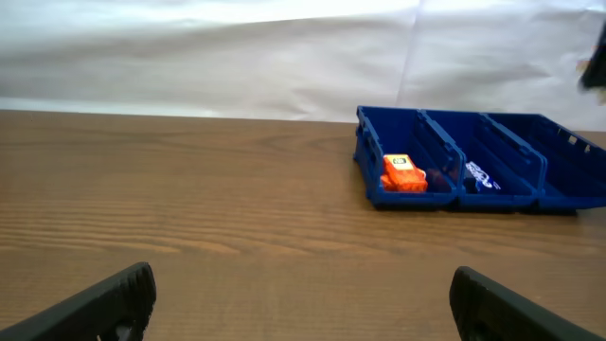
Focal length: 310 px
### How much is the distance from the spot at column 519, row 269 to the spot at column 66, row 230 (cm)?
48.8

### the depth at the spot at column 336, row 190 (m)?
0.423

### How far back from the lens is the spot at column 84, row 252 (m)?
0.312

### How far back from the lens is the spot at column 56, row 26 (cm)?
52.4

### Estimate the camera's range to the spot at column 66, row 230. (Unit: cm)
33.7

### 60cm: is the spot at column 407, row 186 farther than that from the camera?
No

